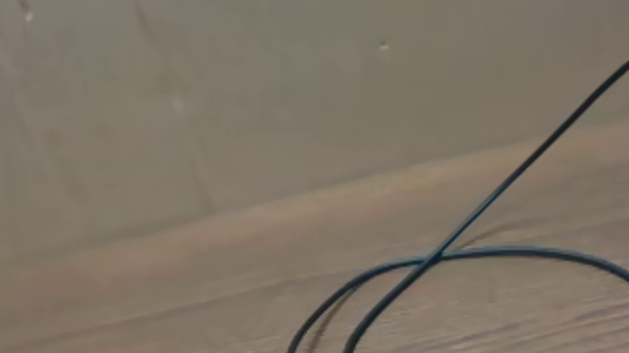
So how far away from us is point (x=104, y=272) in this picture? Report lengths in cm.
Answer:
~60.8 centimetres.
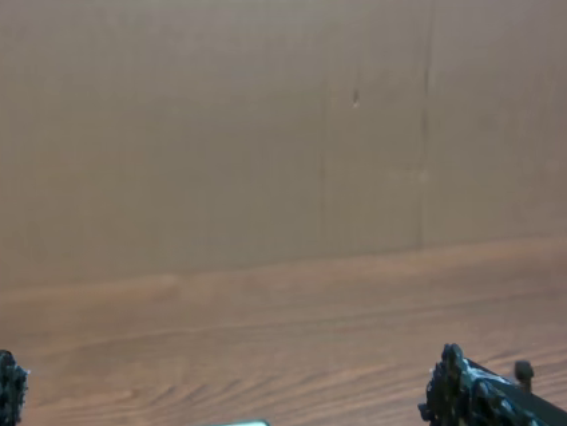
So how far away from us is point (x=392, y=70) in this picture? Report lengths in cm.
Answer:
~60.9 centimetres.
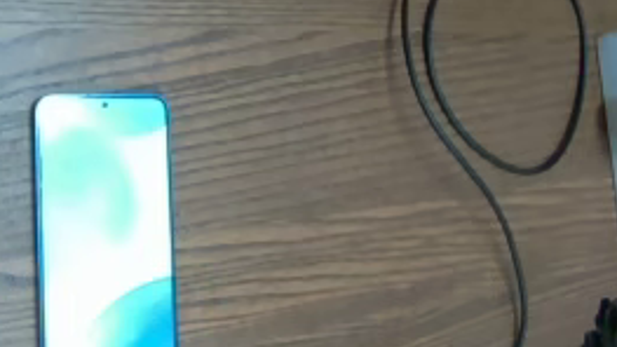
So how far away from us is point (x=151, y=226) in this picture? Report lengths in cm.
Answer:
~42.0 centimetres.
